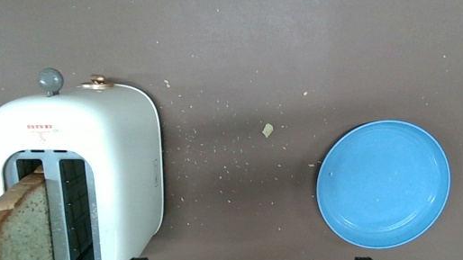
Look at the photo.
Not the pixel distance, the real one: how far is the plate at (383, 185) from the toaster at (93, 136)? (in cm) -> about 39.6 cm
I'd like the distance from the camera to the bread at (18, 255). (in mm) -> about 314 mm
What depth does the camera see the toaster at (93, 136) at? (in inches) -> about 13.4 in
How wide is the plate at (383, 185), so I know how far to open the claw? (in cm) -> about 19.7 cm
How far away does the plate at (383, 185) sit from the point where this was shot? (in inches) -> about 20.7 in
